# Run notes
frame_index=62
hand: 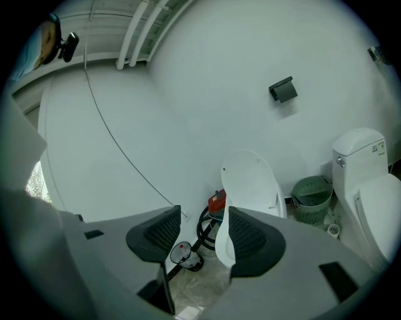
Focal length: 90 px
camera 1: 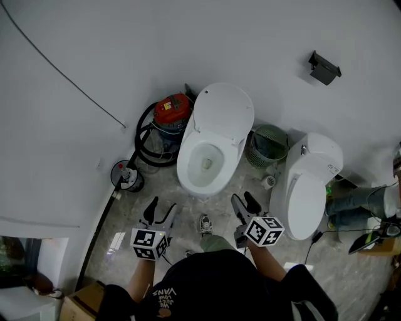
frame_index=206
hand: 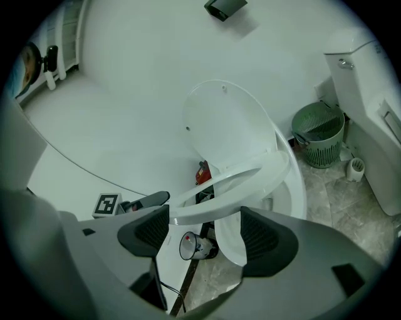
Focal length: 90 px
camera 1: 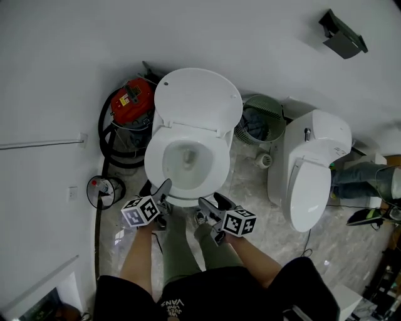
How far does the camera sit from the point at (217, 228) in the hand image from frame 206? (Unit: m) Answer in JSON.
{"answer_m": 0.362}

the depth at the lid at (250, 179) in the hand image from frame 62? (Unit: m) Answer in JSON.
{"answer_m": 0.578}

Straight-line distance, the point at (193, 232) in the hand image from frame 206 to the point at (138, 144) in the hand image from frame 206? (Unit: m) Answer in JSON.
{"answer_m": 0.992}

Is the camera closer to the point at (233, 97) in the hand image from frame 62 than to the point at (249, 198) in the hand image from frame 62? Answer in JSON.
{"answer": false}

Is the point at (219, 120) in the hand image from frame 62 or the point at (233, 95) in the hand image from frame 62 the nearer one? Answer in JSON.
{"answer": "point at (233, 95) in the hand image from frame 62"}

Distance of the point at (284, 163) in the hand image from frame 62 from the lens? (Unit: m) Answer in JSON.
{"answer_m": 0.678}

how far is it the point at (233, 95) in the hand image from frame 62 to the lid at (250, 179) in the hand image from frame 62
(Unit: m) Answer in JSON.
{"answer_m": 0.693}

